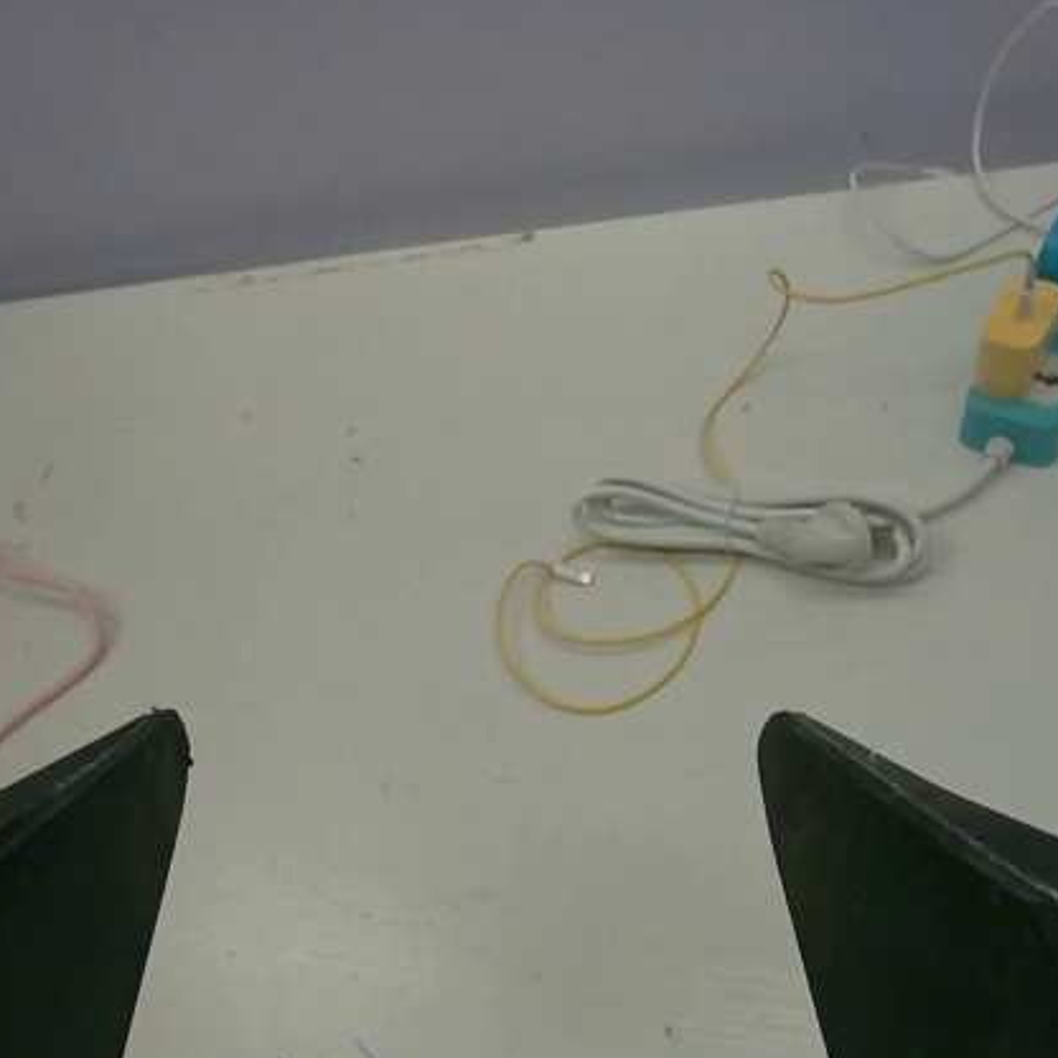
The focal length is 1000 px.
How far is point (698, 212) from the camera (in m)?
0.685
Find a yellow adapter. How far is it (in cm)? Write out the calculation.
Position in the image: (1016, 331)
Edge pixels: (983, 326), (1045, 348)
Span in pixels = sqrt((1045 - 983)^2 + (348 - 326)^2) = 66 px
Actual span ≈ 3.0 cm
Distance from the camera = focal length * actual span / span in pixels = 1000 * 3.0 / 66 = 45.5 cm
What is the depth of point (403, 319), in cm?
71.4
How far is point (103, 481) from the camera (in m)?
0.715
